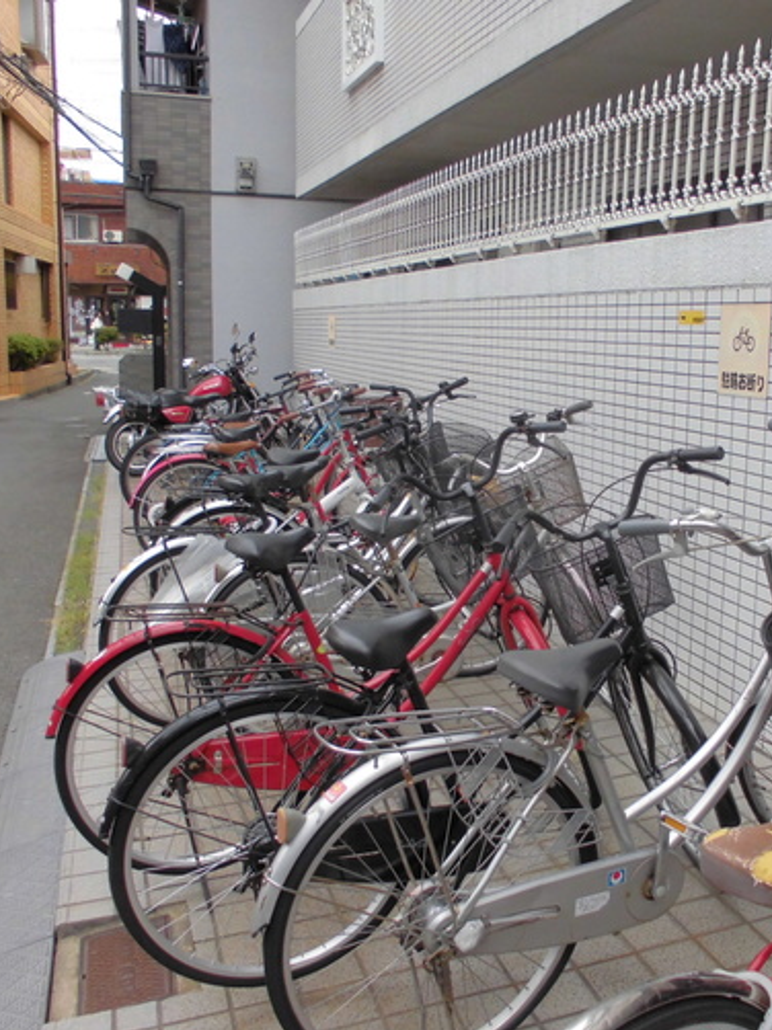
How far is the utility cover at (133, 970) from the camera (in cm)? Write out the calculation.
Edges: (79, 984), (176, 984)
Real size ≈ 22.6 cm
Apparent size = 176 − 79 = 97 px
Focal length ≈ 1080 px
Depth = focal length × real size ÷ apparent size = 1080 × 22.6 ÷ 97 = 251.6 cm
